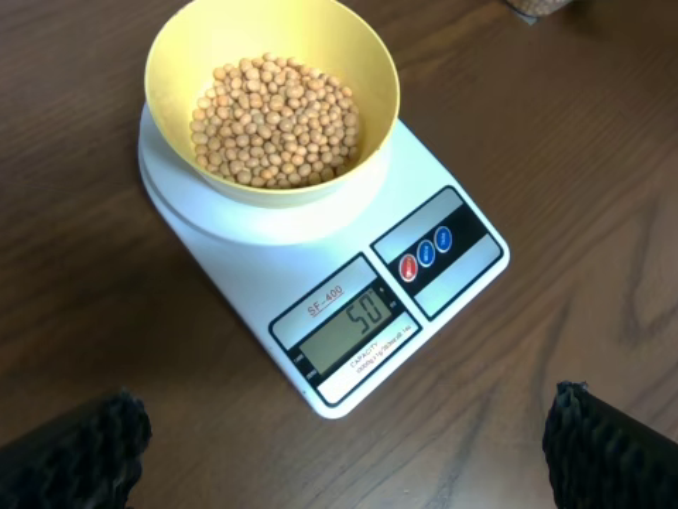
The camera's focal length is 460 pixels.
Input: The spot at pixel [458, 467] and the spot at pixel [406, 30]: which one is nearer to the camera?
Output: The spot at pixel [458, 467]
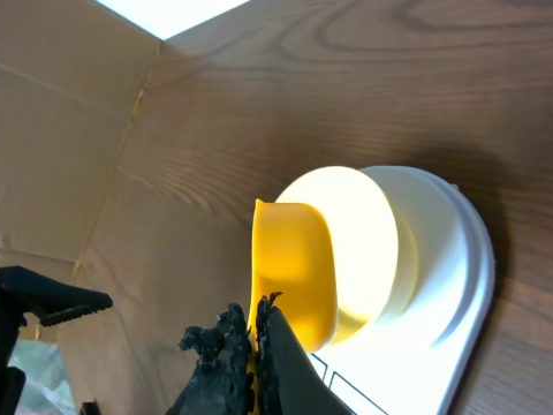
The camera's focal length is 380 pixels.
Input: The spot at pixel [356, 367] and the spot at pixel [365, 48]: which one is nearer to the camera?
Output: The spot at pixel [356, 367]
